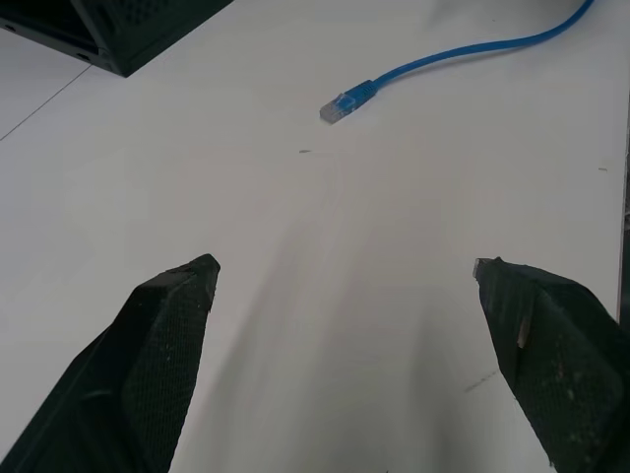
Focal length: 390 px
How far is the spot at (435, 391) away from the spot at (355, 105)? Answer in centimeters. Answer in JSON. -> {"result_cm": 17.4}
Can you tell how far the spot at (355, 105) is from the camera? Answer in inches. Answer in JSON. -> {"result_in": 9.7}
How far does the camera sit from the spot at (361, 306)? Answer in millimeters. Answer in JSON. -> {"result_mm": 177}
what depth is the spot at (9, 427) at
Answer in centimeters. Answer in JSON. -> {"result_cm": 16.6}
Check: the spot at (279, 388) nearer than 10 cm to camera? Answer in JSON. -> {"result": false}
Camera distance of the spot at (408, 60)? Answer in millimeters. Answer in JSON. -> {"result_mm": 268}
